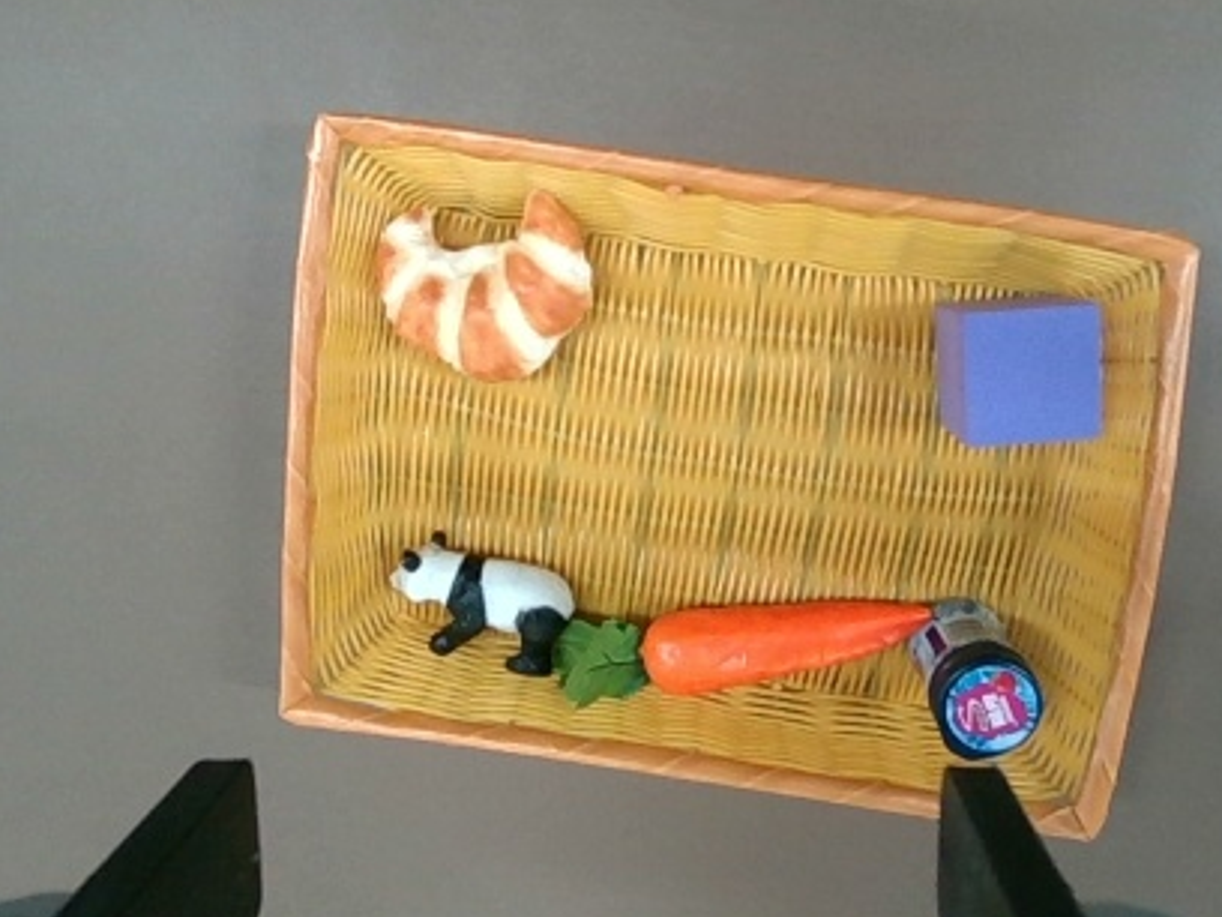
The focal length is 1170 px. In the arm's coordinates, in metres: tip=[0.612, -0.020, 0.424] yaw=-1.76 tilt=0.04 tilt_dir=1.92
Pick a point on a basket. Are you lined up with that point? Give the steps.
Basket: pixel (732, 442)
Spot straight below the gripper: (678, 431)
Gap right in the image ~ 0.027 m
Gap up in the image ~ -0.006 m
Image right, in the arm's axes = (cos(yaw), sin(yaw)) = (cos(-1.76), sin(-1.76)) = (-0.188, -0.982)
Image up, in the arm's axes = (-sin(yaw), cos(yaw)) = (0.982, -0.188)
Move = gap right * image right + gap up * image up = 0.027 * (-0.188, -0.982) + (-0.006) * (0.982, -0.188) = (-0.011, -0.025) m
Target = tip + move = (0.612, -0.020) + (-0.011, -0.025) = (0.601, -0.045) m
Length of the move = sqrt((-0.011)**2 + (-0.025)**2) = 0.027 m
Lined up (within 0.02 m)? 0.027 >= 0.02, so no
